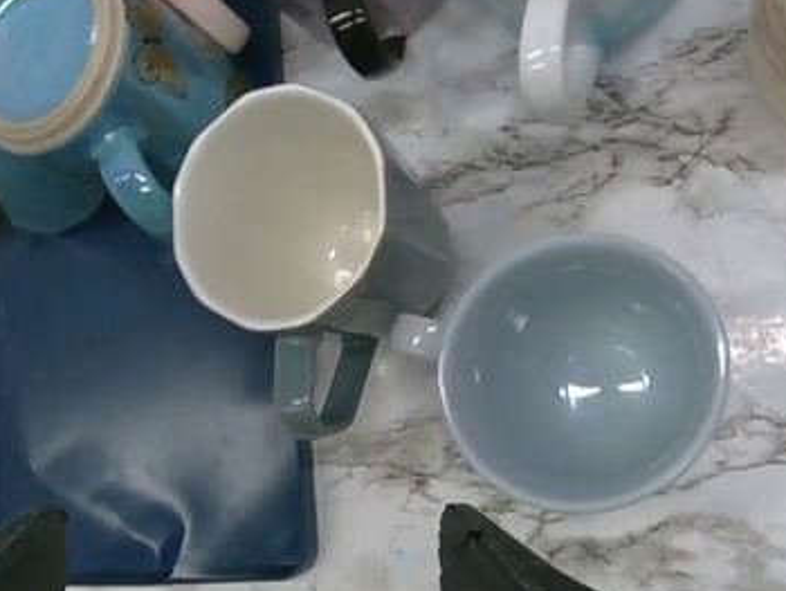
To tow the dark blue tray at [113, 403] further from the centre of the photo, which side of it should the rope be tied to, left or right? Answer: left
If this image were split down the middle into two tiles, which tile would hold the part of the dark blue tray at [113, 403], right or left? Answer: left
